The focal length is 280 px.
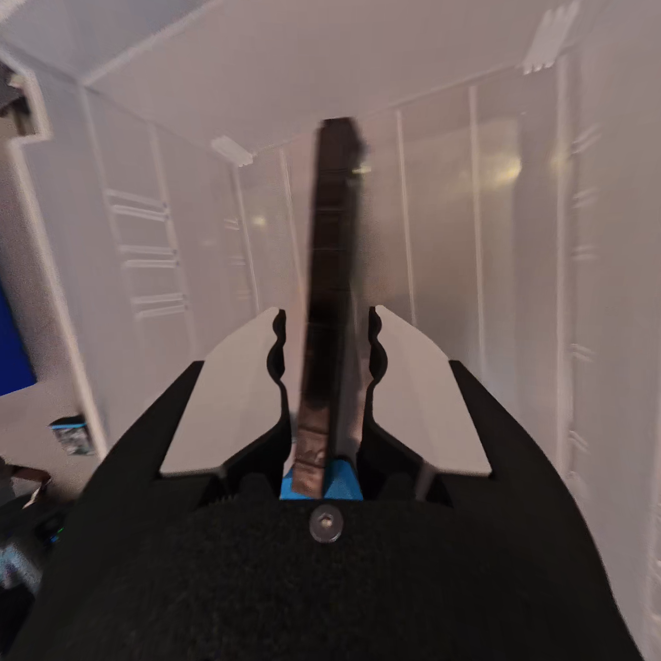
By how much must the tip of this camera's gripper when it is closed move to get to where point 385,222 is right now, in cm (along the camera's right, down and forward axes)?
(3.2, -5.1, 1.3)

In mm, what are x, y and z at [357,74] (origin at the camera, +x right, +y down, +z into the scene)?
(12, -111, 121)

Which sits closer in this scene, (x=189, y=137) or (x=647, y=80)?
(x=647, y=80)

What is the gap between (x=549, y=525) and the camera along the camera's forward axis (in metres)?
0.052

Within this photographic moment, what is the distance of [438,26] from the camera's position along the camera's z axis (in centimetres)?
10.2

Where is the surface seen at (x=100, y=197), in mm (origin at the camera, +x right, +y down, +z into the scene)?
(-97, -56, 116)

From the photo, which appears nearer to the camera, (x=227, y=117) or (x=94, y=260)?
(x=94, y=260)

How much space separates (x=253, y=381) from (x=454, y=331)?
11.8 cm

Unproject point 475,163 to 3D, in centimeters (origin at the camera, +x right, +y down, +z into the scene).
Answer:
(7.2, -8.3, 13.7)

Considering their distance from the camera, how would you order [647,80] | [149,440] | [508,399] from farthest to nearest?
[508,399], [647,80], [149,440]

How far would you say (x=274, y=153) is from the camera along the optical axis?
0.557 feet

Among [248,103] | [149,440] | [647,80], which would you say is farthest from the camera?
[248,103]

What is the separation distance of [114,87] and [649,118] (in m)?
0.196

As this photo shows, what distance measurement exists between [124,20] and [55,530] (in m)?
0.487

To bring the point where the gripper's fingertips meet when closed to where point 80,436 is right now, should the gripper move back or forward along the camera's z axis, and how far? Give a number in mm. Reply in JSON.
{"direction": "forward", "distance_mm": 142}

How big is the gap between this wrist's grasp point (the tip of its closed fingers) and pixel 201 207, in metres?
0.099

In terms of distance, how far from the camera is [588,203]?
4.85 inches

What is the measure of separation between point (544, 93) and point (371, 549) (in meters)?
0.185

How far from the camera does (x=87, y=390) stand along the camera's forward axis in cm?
11.0

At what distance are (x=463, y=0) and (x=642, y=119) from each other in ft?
0.235

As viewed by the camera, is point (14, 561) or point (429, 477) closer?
point (429, 477)

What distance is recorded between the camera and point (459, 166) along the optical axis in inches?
5.49

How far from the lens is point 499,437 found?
0.068 meters

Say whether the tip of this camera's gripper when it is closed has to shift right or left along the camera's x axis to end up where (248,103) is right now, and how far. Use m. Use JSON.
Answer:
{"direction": "left", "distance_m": 0.037}

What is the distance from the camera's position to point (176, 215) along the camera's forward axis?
14.8 centimetres

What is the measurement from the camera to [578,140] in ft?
0.401

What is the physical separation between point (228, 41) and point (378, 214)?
3.70 inches
